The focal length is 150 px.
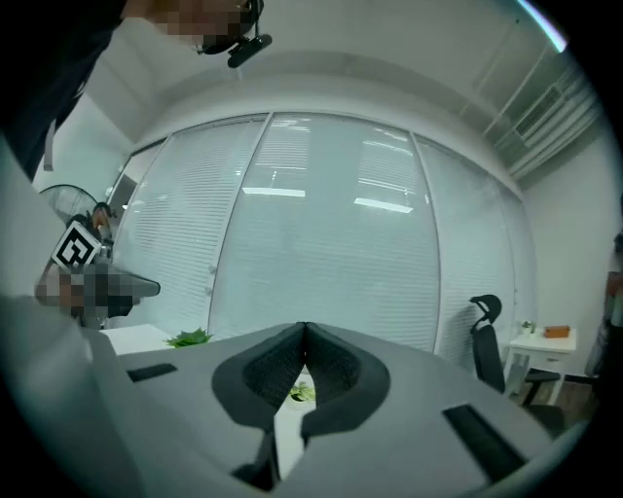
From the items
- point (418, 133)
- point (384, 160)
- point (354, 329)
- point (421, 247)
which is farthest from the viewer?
point (418, 133)

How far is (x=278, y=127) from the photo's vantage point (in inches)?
32.23

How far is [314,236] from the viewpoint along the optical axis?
25.33 inches

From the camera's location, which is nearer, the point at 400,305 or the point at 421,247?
the point at 400,305

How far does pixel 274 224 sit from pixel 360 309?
0.531 m

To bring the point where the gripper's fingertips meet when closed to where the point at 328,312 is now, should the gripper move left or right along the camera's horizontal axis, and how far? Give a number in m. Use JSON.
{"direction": "right", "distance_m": 0.076}

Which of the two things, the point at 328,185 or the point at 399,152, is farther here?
the point at 399,152

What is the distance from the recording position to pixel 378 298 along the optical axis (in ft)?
1.918

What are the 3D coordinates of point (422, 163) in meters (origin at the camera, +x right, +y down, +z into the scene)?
(0.738, -0.566, 0.757)

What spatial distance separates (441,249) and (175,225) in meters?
1.463

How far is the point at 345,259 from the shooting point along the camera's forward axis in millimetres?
622

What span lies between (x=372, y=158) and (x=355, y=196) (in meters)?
0.321

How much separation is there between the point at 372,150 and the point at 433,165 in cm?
47.3

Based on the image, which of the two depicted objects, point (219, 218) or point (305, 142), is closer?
point (219, 218)

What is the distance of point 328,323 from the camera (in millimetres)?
560

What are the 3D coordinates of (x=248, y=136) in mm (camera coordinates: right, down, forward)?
(-422, -756, 802)

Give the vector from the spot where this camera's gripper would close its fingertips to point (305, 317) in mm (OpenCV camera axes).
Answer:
(-19, 226, 460)

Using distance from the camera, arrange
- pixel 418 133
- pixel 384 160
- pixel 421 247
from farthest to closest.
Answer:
pixel 418 133 > pixel 384 160 > pixel 421 247

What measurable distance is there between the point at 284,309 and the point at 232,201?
1.899 feet

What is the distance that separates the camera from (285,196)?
689 mm

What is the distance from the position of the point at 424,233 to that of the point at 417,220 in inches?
3.22

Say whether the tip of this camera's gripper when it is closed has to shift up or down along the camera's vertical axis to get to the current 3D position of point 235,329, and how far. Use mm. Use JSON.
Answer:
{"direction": "down", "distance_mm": 293}

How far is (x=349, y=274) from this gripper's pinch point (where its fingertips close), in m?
0.531

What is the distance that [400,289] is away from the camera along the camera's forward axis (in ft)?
1.943

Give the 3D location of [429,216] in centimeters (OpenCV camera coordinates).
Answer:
(65.1, -18.1, 67.4)

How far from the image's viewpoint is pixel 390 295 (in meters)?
0.587

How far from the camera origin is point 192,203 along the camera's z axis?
2.234 ft
